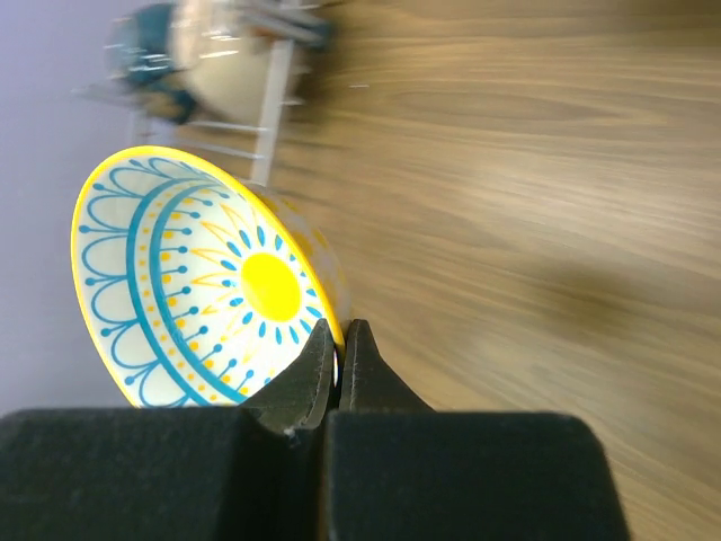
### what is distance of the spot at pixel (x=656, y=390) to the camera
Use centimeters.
21.1 cm or so.

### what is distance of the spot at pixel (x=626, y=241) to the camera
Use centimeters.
22.0 cm or so.

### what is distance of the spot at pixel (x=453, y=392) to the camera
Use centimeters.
29.2 cm or so.

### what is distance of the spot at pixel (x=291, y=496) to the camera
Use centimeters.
5.5 cm or so.

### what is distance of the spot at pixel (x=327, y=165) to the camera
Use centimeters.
38.4 cm or so.

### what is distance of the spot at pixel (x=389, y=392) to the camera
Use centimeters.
8.5 cm or so.

